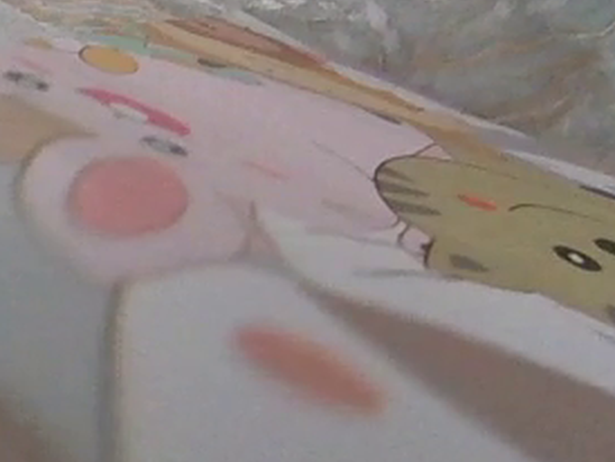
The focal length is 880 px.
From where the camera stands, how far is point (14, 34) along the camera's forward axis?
0.270 metres

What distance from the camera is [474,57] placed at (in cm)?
26.6

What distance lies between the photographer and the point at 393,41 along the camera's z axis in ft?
0.874

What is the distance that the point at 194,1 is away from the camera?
0.873 ft

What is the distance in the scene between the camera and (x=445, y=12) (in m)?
0.264

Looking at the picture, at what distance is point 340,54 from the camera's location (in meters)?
0.268
